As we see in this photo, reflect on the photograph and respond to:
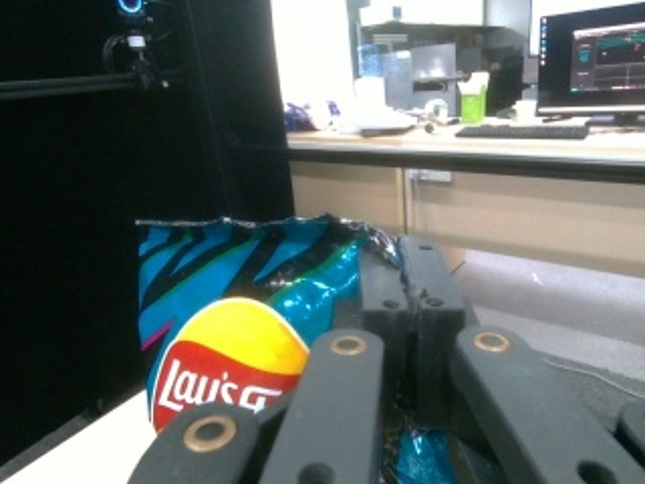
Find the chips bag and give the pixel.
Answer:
[230, 303]

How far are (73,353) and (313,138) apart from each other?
111.2 centimetres

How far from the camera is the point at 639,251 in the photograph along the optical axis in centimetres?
121.5

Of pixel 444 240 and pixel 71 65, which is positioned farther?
pixel 444 240

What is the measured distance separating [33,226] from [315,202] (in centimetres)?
110.6

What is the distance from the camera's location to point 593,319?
5.431 ft

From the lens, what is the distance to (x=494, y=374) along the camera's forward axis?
63 millimetres

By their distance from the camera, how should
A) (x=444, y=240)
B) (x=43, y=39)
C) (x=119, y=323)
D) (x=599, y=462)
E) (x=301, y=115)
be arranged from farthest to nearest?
1. (x=301, y=115)
2. (x=444, y=240)
3. (x=119, y=323)
4. (x=43, y=39)
5. (x=599, y=462)

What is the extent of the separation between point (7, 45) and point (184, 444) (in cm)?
132.1

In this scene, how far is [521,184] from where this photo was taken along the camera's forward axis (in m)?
1.375

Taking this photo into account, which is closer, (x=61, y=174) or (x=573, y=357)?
(x=61, y=174)

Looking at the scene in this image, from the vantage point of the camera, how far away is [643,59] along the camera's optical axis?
138.7 cm

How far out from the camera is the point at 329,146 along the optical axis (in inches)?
52.11

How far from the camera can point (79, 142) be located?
120.3cm

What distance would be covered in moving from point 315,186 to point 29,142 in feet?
3.550

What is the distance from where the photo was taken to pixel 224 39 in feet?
4.311

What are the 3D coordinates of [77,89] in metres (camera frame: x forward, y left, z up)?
(1.159, 0.621, 0.388)

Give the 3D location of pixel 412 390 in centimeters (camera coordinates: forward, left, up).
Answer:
(8.3, -1.7, -2.9)
